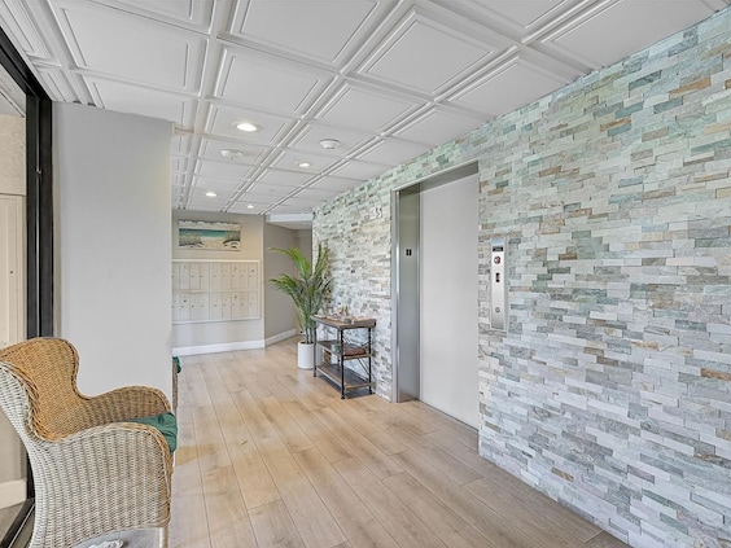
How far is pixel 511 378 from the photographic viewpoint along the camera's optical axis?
8.04 feet

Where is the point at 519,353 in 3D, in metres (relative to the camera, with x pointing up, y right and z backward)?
(-0.53, 1.02, -2.40)

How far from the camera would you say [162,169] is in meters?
2.62

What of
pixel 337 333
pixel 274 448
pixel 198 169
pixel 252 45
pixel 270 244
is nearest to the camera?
pixel 252 45

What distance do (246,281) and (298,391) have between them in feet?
9.93

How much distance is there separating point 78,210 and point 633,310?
131 inches

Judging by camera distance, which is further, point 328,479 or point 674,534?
point 328,479

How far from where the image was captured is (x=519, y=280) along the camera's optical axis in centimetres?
241

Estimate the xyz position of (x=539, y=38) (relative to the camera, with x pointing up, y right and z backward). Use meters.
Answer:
(1.10, 0.81, -1.68)

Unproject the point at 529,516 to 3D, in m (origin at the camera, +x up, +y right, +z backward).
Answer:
(-1.37, 0.93, -2.04)

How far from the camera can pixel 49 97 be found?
2.28 metres

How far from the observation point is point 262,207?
19.8 ft

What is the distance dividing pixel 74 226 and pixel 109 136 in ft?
2.10

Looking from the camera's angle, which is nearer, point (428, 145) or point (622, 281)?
point (622, 281)

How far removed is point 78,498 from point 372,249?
10.8 ft

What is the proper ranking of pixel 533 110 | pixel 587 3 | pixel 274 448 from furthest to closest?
pixel 274 448, pixel 533 110, pixel 587 3

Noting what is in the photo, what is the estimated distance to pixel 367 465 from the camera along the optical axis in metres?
2.61

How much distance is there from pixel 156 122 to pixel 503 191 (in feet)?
8.21

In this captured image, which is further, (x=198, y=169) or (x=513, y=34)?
(x=198, y=169)

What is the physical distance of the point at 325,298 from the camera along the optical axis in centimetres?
563

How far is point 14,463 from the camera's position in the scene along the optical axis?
2141 mm

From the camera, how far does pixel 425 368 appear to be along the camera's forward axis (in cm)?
390

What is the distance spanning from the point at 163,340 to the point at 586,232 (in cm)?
284
